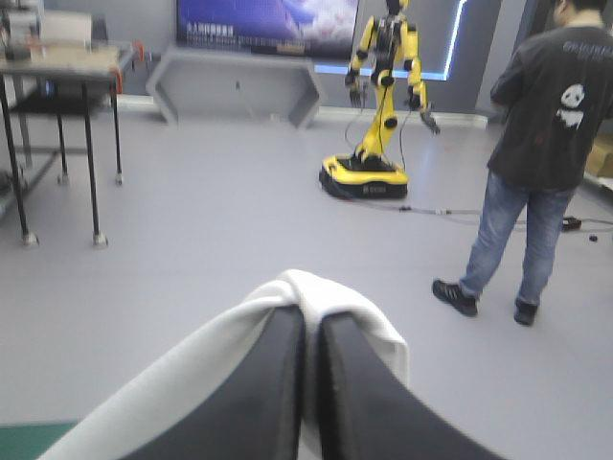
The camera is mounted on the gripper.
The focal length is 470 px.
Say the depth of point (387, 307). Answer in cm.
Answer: 240.1 cm.
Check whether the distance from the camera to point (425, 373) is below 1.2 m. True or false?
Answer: False.
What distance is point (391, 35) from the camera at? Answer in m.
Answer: 2.751 m.
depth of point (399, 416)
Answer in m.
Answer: 0.071 m.
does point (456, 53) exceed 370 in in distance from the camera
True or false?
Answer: False.
